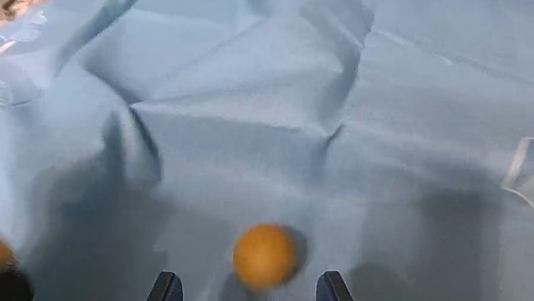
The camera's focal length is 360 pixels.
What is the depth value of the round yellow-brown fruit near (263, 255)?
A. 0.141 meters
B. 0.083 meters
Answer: A. 0.141 meters
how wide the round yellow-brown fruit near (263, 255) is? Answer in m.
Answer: 0.025 meters
